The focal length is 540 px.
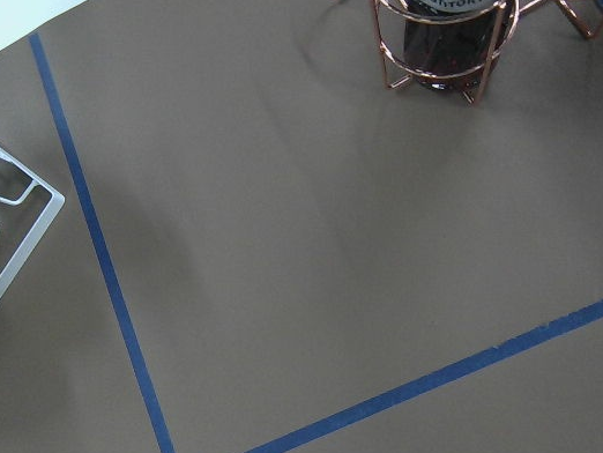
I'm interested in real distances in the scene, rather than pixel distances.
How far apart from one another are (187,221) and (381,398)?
0.189 meters

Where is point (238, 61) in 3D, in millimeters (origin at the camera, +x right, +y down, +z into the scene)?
(-49, -127, 422)

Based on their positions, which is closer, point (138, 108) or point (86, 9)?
point (138, 108)

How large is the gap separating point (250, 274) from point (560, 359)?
0.210m

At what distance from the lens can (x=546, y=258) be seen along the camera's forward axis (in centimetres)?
34.0

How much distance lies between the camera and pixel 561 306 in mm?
331

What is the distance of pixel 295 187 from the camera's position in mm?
389

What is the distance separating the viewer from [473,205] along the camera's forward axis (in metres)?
0.357

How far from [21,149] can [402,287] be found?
0.332 m

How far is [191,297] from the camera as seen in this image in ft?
1.279

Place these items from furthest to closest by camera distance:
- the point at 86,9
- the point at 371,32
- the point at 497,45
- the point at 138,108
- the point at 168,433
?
the point at 86,9, the point at 138,108, the point at 371,32, the point at 168,433, the point at 497,45

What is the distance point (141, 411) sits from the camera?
14.98 inches

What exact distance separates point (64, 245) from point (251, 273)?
15.7cm

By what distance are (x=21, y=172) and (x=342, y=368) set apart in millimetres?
305

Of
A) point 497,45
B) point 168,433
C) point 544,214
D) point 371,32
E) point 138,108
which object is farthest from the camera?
point 138,108

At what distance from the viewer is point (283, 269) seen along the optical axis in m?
0.378

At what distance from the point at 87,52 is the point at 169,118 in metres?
0.102

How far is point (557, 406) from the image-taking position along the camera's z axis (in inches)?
12.58

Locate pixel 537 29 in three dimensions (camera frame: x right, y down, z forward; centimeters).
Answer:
(16.2, -13.5, 37.3)

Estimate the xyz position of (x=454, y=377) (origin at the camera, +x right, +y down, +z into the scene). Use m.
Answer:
(0.097, 0.096, 0.337)

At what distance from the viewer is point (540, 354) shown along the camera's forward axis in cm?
32.8

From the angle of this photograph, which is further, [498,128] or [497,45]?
[498,128]
